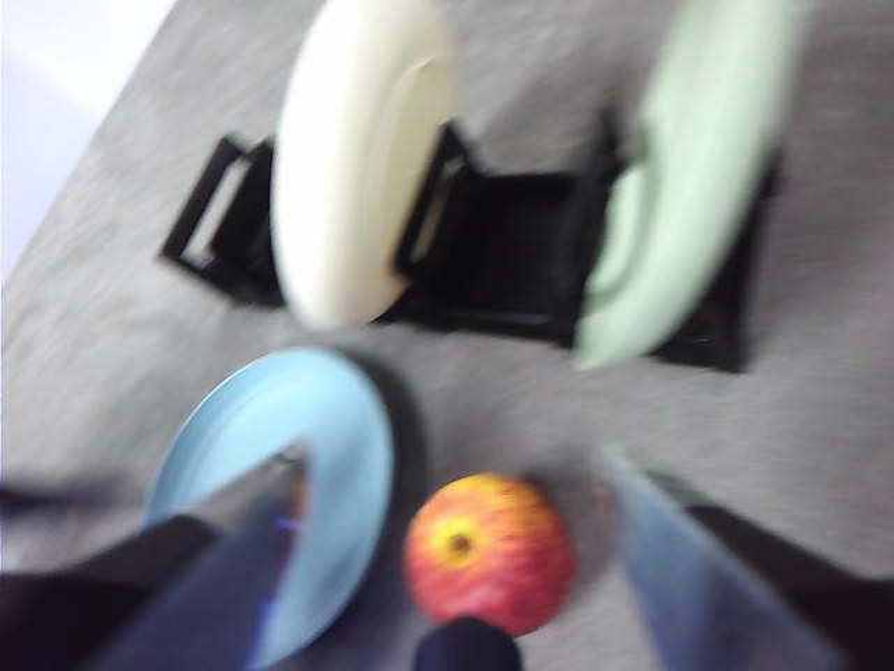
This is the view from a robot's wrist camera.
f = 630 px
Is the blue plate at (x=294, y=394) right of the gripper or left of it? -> The answer is left.
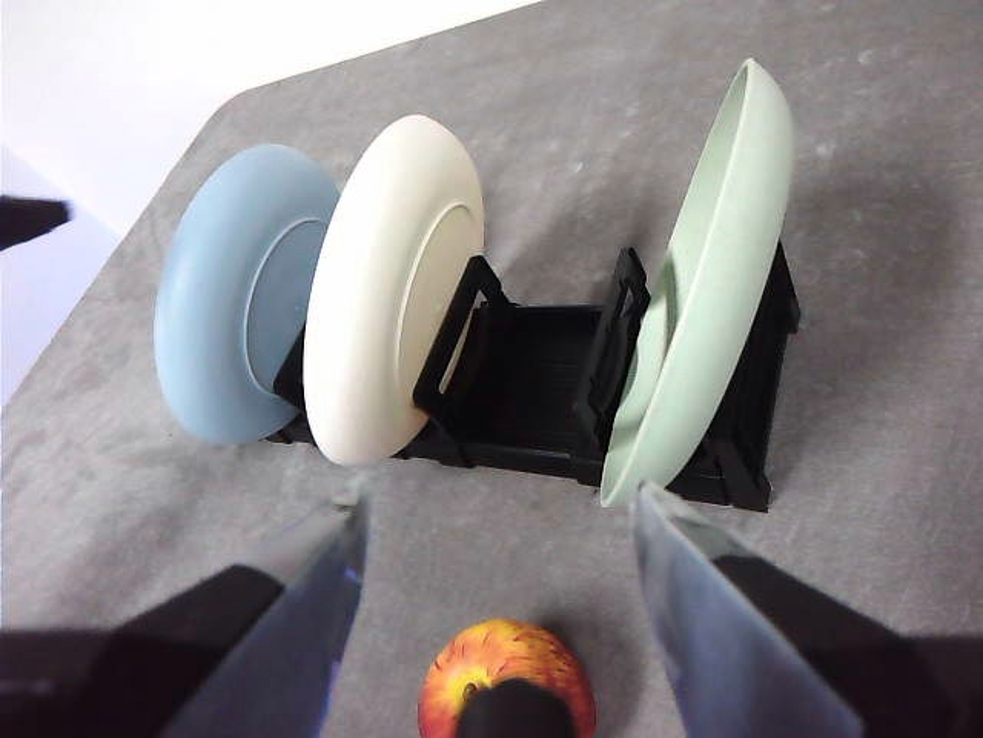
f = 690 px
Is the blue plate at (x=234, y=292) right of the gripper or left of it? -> The answer is left.
